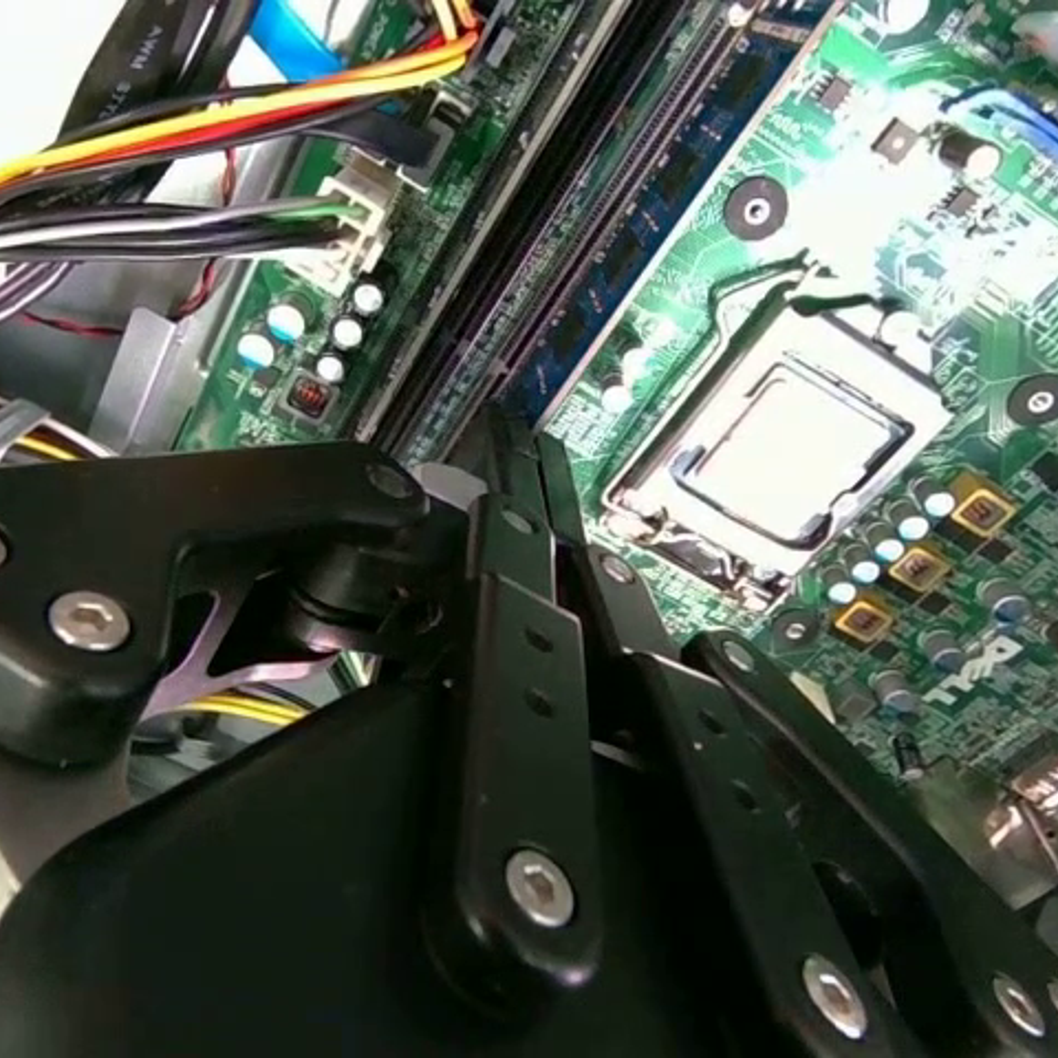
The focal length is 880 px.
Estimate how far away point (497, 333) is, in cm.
18.1
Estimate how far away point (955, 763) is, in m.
0.240
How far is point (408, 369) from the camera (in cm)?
18.0
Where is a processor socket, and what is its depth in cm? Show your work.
Location: (803, 419)
Opposite edges: (668, 557), (876, 340)
Apparent size = √((876 − 668)² + (557 − 340)²) = 301 px
True size ≈ 6.5 cm
Depth = focal length × true size / apparent size = 880 × 6.5 / 301 = 19.0 cm
